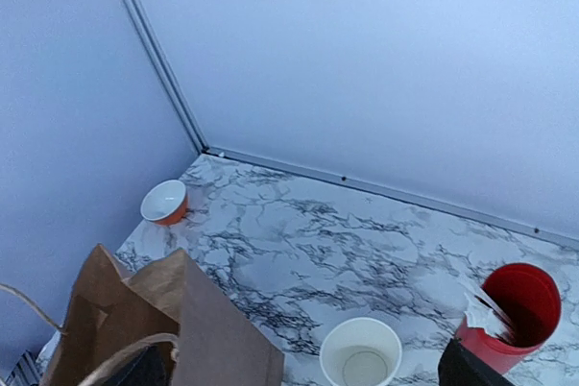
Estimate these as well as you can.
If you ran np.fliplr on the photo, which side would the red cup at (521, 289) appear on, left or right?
left
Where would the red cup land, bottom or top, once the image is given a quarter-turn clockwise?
bottom
